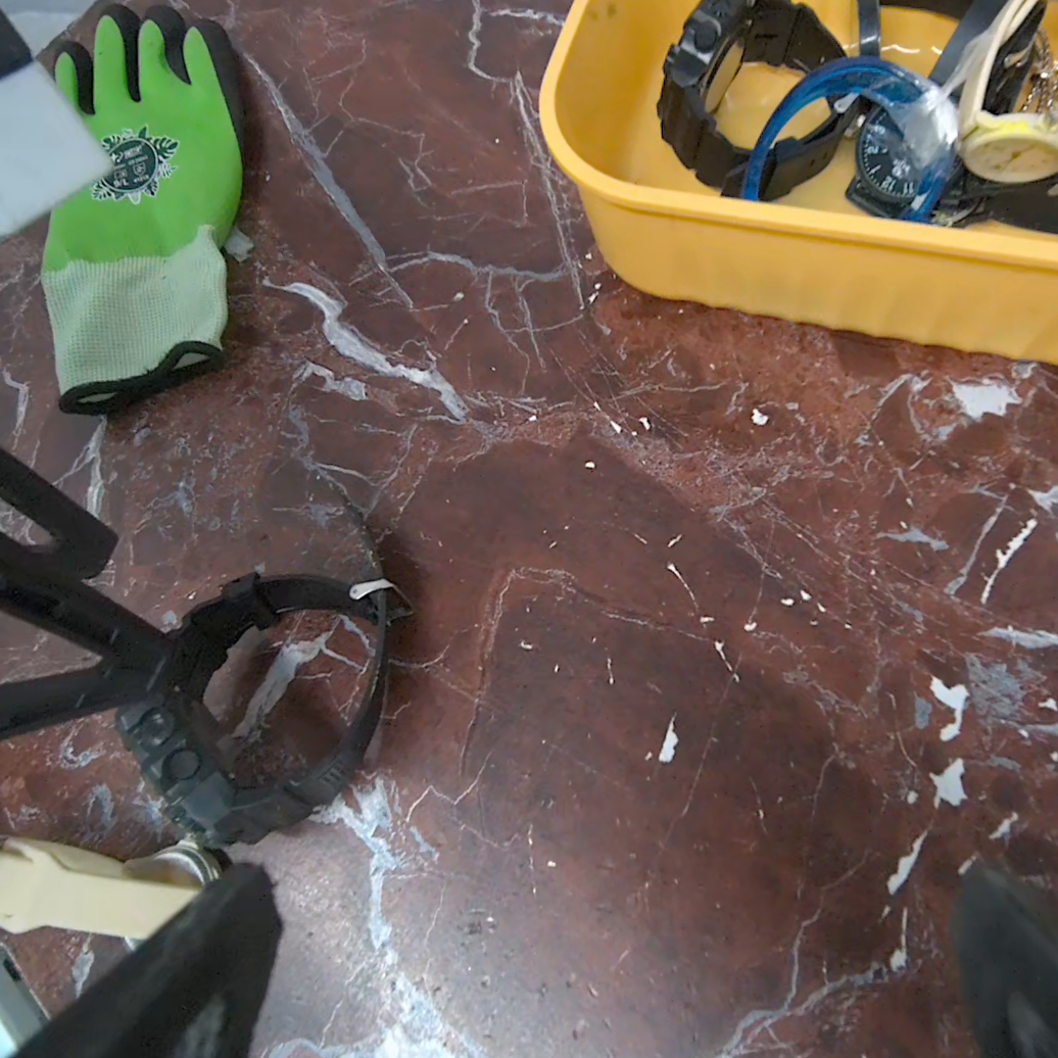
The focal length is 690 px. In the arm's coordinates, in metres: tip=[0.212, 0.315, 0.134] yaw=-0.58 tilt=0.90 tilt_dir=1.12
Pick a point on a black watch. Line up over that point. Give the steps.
Black watch: pixel (285, 714)
Spot straight below the gripper: (681, 868)
Gap right in the image ≈ -0.136 m
Gap up in the image ≈ 0.044 m
Image right, in the arm's axes = (cos(yaw), sin(yaw)) = (cos(-0.58), sin(-0.58)) = (0.836, -0.548)
Image up, in the arm's axes = (-sin(yaw), cos(yaw)) = (0.548, 0.836)
Move = gap right · image right + gap up · image up = -0.136 · (0.836, -0.548) + 0.044 · (0.548, 0.836) = (-0.090, 0.111) m
Goal = tip + move = (0.212, 0.315) + (-0.090, 0.111) = (0.122, 0.426) m
Distance to move = √((-0.090)² + 0.111²) = 0.143 m
Lined up to begin with (within 0.02 m)? 0.143 ≥ 0.02, so no
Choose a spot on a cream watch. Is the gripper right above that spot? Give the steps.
Cream watch: pixel (76, 882)
Spot straight below the gripper: (681, 868)
Gap right in the image ≈ -0.175 m
Gap up in the image ≈ -0.005 m
Image right, in the arm's axes = (cos(yaw), sin(yaw)) = (cos(-0.58), sin(-0.58)) = (0.836, -0.548)
Image up, in the arm's axes = (-sin(yaw), cos(yaw)) = (0.548, 0.836)
Move = gap right · image right + gap up · image up = -0.175 · (0.836, -0.548) + (-0.005) · (0.548, 0.836) = (-0.149, 0.092) m
Goal = tip + move = (0.212, 0.315) + (-0.149, 0.092) = (0.063, 0.407) m
Distance to move = √((-0.149)² + 0.092²) = 0.175 m
Lined up (within 0.02 m)? 0.175 ≥ 0.02, so no
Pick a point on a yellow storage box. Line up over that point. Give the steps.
Yellow storage box: pixel (922, 294)
Spot straight below the gripper: (681, 868)
Gap right in the image ≈ 0.086 m
Gap up in the image ≈ 0.155 m
Image right, in the arm's axes = (cos(yaw), sin(yaw)) = (cos(-0.58), sin(-0.58)) = (0.836, -0.548)
Image up, in the arm's axes = (-sin(yaw), cos(yaw)) = (0.548, 0.836)
Move = gap right · image right + gap up · image up = 0.086 · (0.836, -0.548) + 0.155 · (0.548, 0.836) = (0.157, 0.082) m
Goal = tip + move = (0.212, 0.315) + (0.157, 0.082) = (0.369, 0.397) m
Distance to move = √(0.157² + 0.082²) = 0.177 m
Lined up to begin with (within 0.02 m)? 0.177 ≥ 0.02, so no
